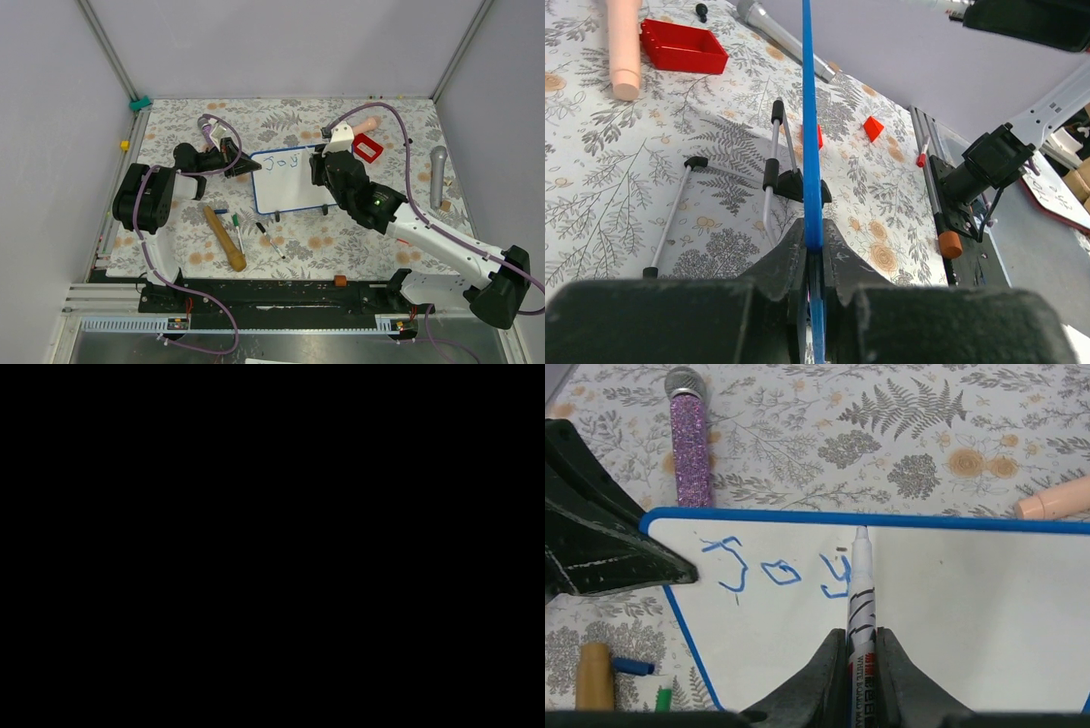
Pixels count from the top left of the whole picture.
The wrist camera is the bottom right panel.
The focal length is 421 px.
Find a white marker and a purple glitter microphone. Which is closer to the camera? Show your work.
White marker: pixel (861, 592), depth ~ 15.1 cm
Purple glitter microphone: pixel (691, 442), depth ~ 49.1 cm
Compare the depths: 15.1 < 49.1
Closer to the camera: white marker
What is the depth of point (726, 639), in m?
0.309
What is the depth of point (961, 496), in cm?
45.7
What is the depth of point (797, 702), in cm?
8.4
